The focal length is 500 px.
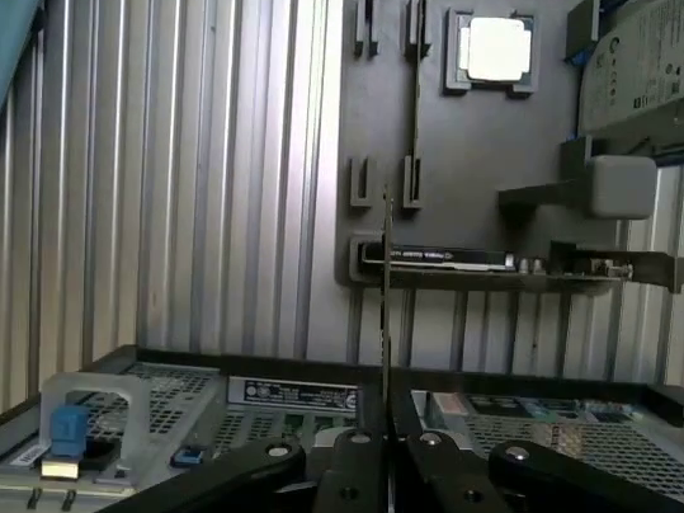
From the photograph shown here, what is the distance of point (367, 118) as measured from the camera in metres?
0.359

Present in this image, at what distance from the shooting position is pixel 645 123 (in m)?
0.283

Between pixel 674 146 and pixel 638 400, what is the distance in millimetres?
197

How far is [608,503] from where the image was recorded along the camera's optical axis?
0.083 meters

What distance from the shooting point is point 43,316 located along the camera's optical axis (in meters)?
0.366

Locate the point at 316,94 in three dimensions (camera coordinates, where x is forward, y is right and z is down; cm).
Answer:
(36.5, -1.9, -11.8)

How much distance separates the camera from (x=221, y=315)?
37.0cm

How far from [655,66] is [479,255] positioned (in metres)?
0.142

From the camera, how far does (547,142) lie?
1.186ft

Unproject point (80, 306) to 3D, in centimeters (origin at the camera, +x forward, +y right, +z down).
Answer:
(36.6, -19.3, 3.7)

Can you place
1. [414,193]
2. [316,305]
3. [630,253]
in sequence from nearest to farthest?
1. [630,253]
2. [414,193]
3. [316,305]

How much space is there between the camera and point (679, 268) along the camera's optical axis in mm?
248

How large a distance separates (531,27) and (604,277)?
184 millimetres

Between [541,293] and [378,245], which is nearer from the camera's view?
[378,245]

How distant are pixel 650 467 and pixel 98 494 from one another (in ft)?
0.895

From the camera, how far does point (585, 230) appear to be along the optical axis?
1.202 feet

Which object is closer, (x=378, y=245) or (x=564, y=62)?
(x=378, y=245)

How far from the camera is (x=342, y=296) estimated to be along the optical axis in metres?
0.373

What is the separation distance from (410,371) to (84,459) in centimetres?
21.7

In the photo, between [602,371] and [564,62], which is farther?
[602,371]

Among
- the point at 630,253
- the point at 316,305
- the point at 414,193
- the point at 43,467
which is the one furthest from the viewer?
the point at 316,305

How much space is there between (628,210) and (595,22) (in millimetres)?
164

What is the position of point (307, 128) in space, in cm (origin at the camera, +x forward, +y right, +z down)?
(36.5, -2.5, -9.3)
